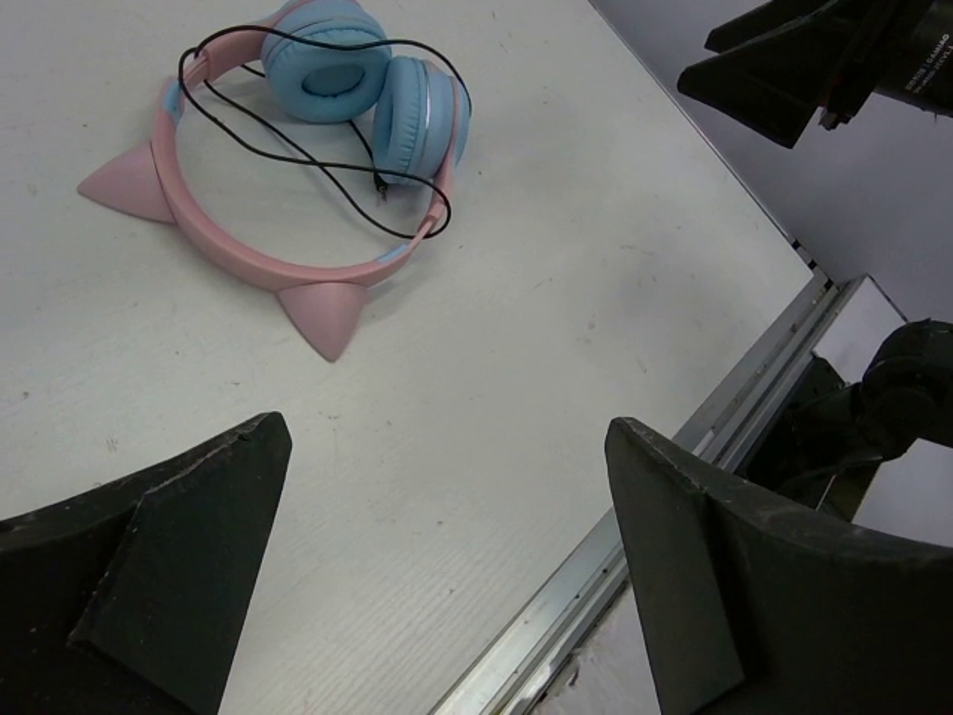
1. The headphones on the left side of the tool? Format: JSON
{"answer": true}
2. Which way, and how far, should the hand shift sideways to be centered on the pink headband in centimetres? A rough figure will do. Format: JSON Count right as positive.
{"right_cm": -18}
3. how far is the pink headband in front of gripper along the direction its pointing
Report lengths in centimetres. A rough figure will do. Format: JSON
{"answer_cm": 20}
